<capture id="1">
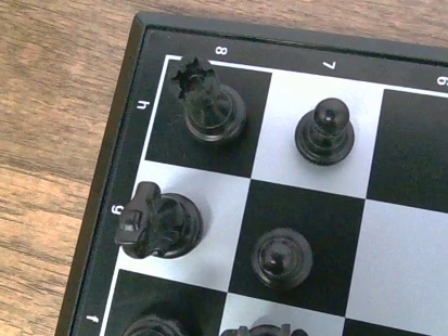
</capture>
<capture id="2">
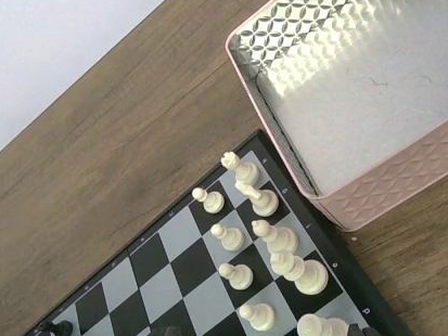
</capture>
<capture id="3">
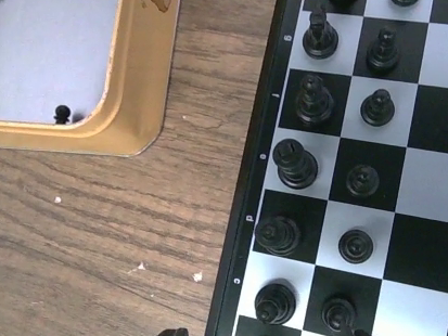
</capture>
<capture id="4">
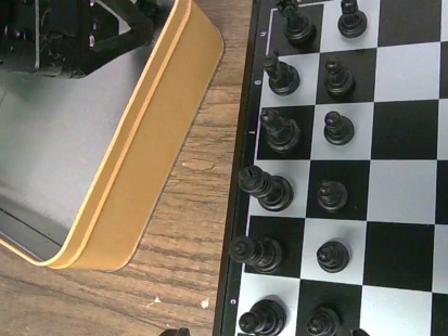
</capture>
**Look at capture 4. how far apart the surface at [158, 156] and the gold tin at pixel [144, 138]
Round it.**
2 cm.

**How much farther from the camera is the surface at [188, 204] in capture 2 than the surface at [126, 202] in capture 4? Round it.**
7 cm.

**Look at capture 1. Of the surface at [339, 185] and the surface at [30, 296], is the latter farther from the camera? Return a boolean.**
True

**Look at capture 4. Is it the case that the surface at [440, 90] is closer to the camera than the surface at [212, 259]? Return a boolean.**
True

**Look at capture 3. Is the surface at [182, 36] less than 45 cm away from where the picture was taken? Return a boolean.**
True

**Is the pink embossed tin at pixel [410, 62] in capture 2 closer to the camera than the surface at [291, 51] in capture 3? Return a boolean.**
False

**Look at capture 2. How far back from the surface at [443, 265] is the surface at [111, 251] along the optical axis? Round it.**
16 cm.

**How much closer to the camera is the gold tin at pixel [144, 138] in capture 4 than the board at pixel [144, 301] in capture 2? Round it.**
5 cm.

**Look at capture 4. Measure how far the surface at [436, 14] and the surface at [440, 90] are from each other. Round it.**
4 cm.

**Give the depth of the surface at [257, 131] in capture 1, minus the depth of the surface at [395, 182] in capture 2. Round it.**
-11 cm.

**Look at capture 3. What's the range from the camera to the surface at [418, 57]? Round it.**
20 cm.

